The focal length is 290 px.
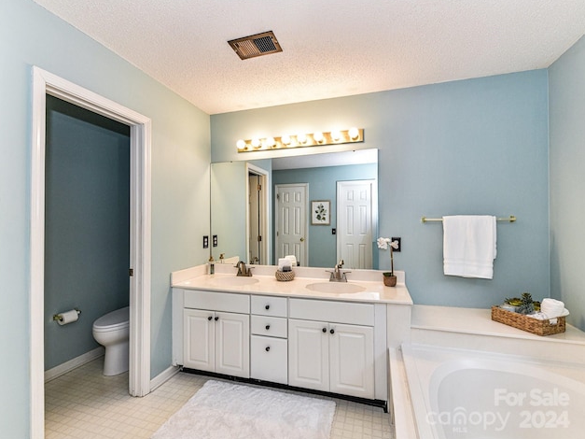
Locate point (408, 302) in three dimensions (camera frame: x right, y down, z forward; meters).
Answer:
(0.75, 0.53, 1.89)

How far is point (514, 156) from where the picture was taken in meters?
2.20

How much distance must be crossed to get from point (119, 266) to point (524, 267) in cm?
379

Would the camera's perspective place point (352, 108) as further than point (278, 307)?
Yes

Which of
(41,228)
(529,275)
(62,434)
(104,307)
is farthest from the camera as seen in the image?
(104,307)

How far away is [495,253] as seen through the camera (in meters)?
2.18

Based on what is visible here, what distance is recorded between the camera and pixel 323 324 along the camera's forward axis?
6.71ft

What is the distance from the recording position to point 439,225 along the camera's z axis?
2.37 meters

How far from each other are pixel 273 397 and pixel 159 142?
6.93 ft

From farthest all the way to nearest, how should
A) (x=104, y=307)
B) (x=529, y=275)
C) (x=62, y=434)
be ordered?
(x=104, y=307) > (x=529, y=275) > (x=62, y=434)

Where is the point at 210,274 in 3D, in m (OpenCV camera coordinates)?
(-0.81, 0.54, 2.86)

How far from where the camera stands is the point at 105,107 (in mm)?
1867

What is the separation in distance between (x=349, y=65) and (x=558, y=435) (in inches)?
95.7

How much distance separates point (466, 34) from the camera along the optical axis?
174 cm

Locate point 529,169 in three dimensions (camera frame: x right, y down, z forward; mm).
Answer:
(1772, -373, 2178)

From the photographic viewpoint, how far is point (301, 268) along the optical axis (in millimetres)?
2653

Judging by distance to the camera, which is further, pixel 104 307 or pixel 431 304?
pixel 104 307

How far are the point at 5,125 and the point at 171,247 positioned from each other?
4.29ft

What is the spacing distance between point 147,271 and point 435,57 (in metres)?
2.54

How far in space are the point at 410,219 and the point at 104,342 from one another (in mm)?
2715

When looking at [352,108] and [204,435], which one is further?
[352,108]

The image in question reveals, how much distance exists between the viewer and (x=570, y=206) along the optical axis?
1.91 m

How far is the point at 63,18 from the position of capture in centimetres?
161
